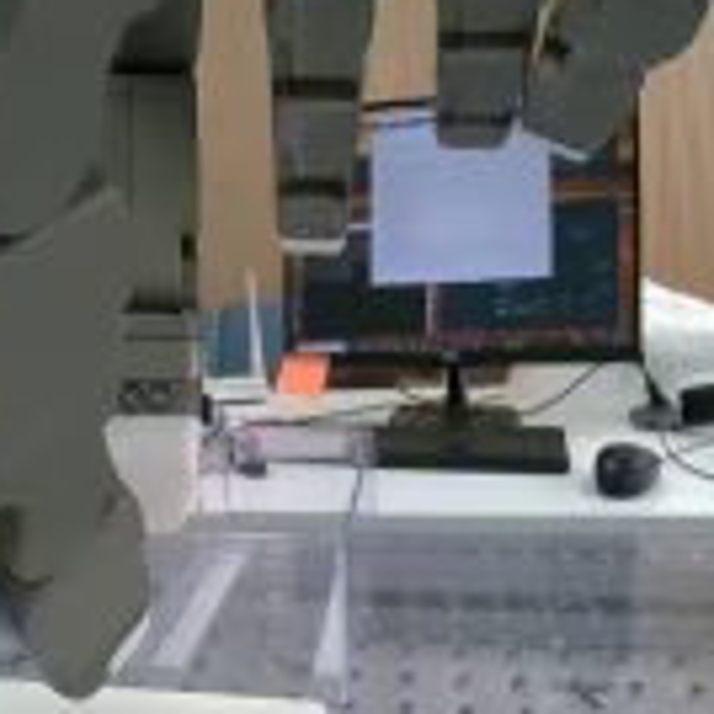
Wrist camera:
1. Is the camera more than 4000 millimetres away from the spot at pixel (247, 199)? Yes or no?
no
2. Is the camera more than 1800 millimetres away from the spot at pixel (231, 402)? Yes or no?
no
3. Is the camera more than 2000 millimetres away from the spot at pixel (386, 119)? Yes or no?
no
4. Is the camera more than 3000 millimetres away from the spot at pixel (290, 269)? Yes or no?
no
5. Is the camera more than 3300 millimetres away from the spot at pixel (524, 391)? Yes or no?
no
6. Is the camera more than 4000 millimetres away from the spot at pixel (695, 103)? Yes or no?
no
